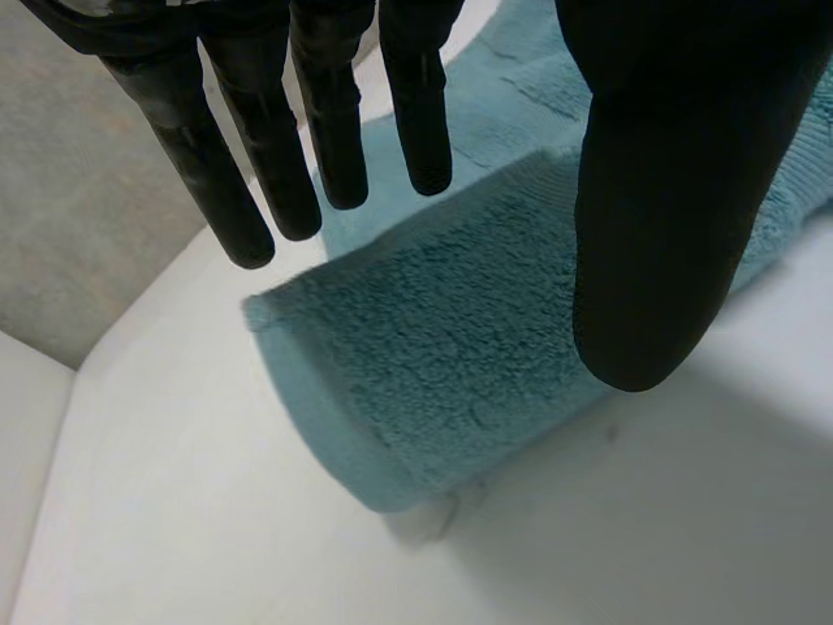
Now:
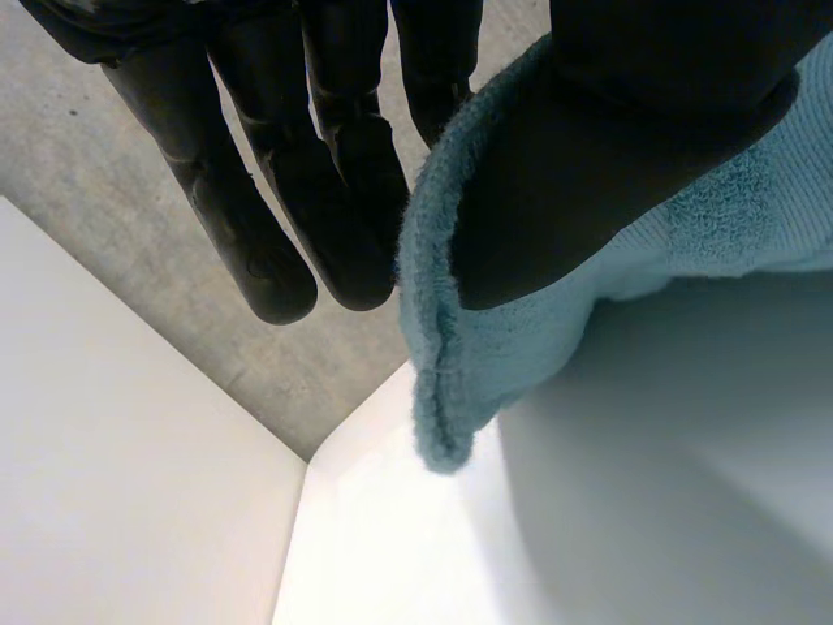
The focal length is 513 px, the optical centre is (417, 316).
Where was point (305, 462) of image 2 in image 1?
[73, 370]
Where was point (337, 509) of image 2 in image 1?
[105, 403]
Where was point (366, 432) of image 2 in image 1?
[136, 328]
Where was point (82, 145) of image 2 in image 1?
out of view
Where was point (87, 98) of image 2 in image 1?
out of view
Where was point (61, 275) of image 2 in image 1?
out of view
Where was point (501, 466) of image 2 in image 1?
[247, 327]
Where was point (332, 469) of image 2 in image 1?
[101, 369]
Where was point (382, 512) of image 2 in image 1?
[145, 392]
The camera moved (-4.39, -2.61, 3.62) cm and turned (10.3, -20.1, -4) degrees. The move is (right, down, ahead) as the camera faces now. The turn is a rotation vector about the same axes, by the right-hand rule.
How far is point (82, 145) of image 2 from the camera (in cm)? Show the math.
Match in image 1: out of view, so can't triangulate
Depth ≈ 56.8 cm
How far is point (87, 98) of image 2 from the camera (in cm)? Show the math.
Match in image 1: out of view, so can't triangulate
Depth ≈ 55.8 cm
